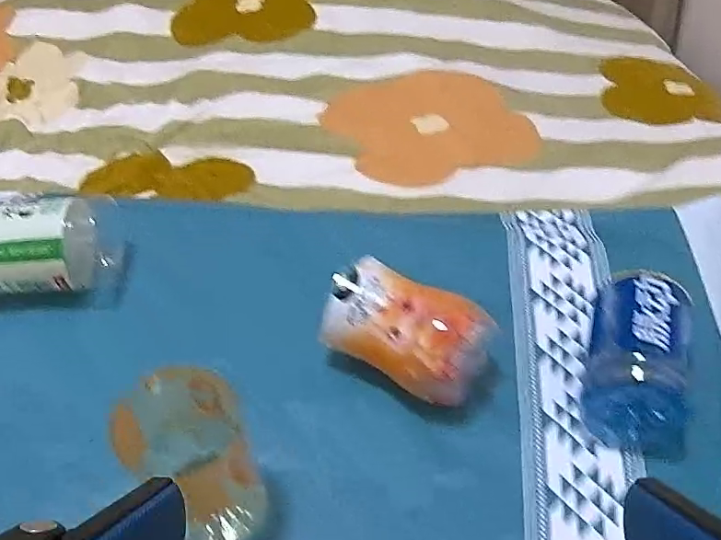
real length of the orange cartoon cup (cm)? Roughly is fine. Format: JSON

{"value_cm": 9}

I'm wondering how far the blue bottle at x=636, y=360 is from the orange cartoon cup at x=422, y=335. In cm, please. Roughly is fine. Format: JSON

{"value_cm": 11}

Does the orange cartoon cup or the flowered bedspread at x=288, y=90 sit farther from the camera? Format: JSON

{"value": "flowered bedspread"}

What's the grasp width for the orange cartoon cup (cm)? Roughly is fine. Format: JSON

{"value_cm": 5}

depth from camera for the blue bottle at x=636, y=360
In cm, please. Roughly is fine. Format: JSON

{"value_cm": 35}

